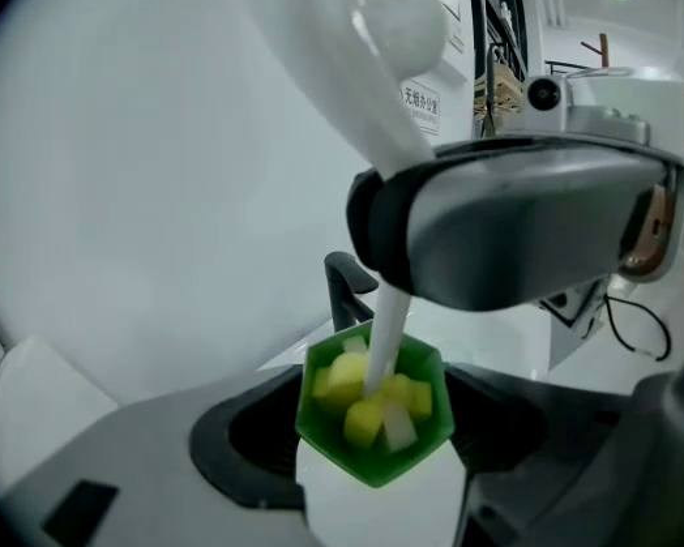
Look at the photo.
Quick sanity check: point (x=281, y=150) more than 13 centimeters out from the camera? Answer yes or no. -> yes
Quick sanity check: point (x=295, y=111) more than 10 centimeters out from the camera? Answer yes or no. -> yes
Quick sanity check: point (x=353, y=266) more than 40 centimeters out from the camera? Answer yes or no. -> no
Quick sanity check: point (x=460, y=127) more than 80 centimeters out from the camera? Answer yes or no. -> no
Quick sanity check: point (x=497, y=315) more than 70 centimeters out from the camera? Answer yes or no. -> no
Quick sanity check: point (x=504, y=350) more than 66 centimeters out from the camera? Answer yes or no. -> no
